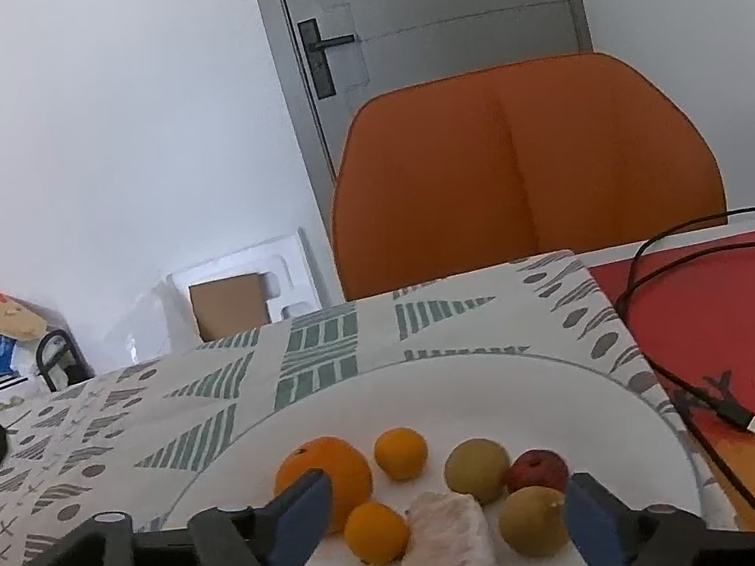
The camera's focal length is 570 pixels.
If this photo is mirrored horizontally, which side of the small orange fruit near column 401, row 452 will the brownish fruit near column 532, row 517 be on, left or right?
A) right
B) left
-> B) left
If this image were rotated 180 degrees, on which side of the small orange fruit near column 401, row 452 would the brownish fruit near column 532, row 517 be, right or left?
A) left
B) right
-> A) left
